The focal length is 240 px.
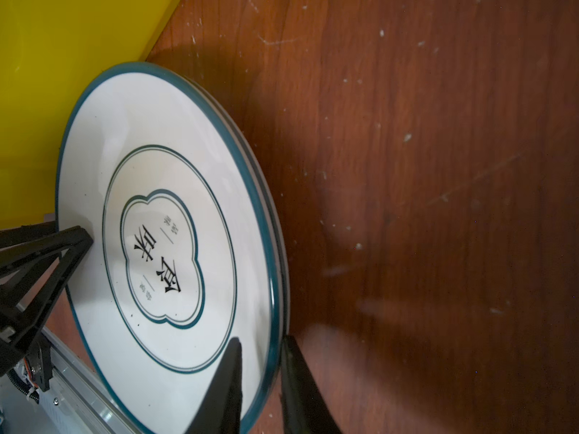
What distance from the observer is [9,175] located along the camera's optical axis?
0.15 meters

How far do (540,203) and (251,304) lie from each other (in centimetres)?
10.3

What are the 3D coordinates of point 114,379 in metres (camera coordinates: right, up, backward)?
(-0.130, -0.112, -0.167)

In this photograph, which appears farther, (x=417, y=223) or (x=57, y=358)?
(x=57, y=358)

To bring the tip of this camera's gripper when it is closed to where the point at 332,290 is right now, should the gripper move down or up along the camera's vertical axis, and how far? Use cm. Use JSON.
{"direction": "up", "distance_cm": 1.8}

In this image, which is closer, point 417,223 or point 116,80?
point 417,223

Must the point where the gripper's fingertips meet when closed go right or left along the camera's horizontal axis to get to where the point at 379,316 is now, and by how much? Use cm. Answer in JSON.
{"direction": "right", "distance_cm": 4.8}

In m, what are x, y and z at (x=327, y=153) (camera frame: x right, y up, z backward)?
(0.015, 0.025, -0.105)

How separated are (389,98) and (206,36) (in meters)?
0.10

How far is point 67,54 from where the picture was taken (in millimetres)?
113

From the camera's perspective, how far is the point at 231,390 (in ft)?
0.22

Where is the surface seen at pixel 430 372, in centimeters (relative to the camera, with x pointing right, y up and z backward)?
(5.2, -5.4, -9.9)

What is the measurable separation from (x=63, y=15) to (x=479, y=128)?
0.574 ft

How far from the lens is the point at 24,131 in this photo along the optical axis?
132 mm

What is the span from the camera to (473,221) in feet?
0.29

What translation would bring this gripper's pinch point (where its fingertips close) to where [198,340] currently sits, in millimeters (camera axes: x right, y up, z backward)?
(-41, -19, -44)

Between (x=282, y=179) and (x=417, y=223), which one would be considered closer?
(x=417, y=223)

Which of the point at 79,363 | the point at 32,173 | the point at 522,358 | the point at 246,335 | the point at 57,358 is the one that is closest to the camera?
the point at 522,358

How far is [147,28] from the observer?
0.419ft

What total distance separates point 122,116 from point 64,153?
0.236 feet

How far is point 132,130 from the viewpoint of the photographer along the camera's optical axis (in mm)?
126

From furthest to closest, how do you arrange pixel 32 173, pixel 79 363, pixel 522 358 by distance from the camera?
pixel 79 363
pixel 32 173
pixel 522 358

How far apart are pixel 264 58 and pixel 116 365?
0.22 m

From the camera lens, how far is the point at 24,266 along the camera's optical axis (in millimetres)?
146

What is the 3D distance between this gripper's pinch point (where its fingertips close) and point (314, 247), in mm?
46

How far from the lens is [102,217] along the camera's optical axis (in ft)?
0.53

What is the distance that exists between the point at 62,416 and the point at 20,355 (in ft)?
0.78
